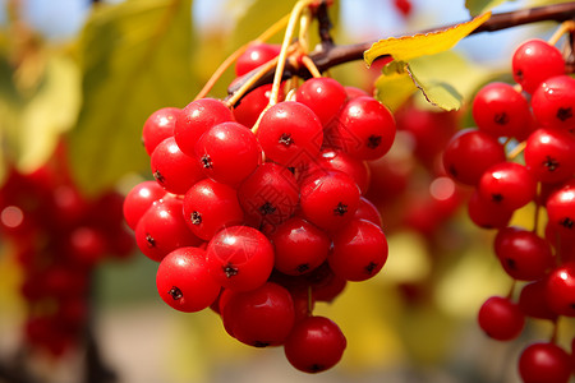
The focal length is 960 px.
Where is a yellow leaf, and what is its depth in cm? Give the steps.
Position in the image: (423, 42)
Edges: (364, 58), (490, 17)
Size in the image = sqrt((490 - 364)**2 + (58 - 17)**2) = 133 px
Actual size ~ 1.9 cm
Distance from the camera = focal length * actual size / size in the image = 960 * 1.9 / 133 = 13.7 cm
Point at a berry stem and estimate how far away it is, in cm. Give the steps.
Position in the image: (238, 54)
Edges: (194, 98), (288, 15)
Size in the image = sqrt((288 - 194)**2 + (98 - 15)**2) = 125 px
Actual size ~ 2.1 cm
Distance from the camera = focal length * actual size / size in the image = 960 * 2.1 / 125 = 16.1 cm
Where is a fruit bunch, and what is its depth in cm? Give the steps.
Position in the image: (265, 207)
Edges: (254, 345), (275, 46)
Size in the image = sqrt((275 - 254)**2 + (345 - 46)**2) = 300 px
Actual size ~ 4.1 cm
Distance from the camera = focal length * actual size / size in the image = 960 * 4.1 / 300 = 13.1 cm
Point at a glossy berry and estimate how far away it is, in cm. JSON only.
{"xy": [260, 315], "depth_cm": 12.8}
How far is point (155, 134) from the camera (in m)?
0.141
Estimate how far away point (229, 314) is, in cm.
13.2
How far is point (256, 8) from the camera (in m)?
0.193
